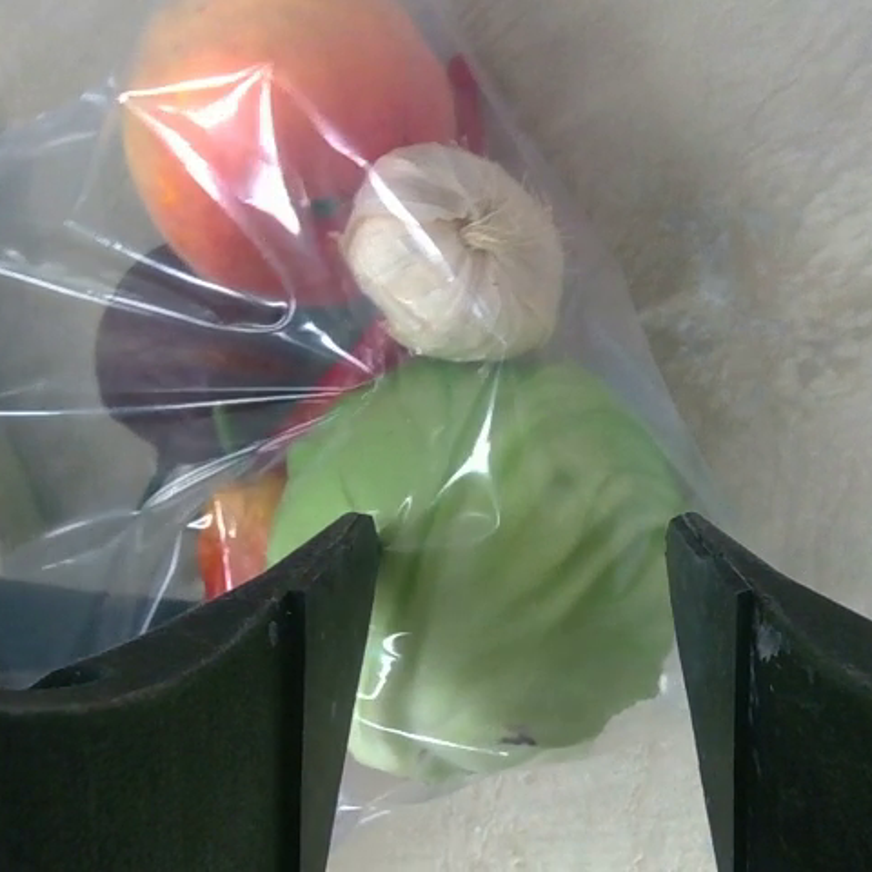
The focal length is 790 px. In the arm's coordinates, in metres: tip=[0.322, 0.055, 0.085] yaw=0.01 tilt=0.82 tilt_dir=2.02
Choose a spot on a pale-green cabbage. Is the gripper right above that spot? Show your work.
Pale-green cabbage: at (505, 473)
Spot straight below the gripper: (520, 529)
Gap right in the picture ≈ -0.004 m
Gap up in the picture ≈ 0.010 m
Picture right, in the arm's axes = (cos(yaw), sin(yaw)) = (cos(0.01), sin(0.01)) = (1.000, 0.010)
Picture up, in the arm's axes = (-sin(yaw), cos(yaw)) = (-0.010, 1.000)
Move = gap right · picture right + gap up · picture up = -0.004 · (1.000, 0.010) + 0.010 · (-0.010, 1.000) = (-0.004, 0.010) m
New position = tip + move = (0.322, 0.055) + (-0.004, 0.010) = (0.318, 0.065) m
Length of the move = √((-0.004)² + 0.010²) = 0.011 m
Lined up (within 0.02 m)? 0.011 < 0.02, so yes
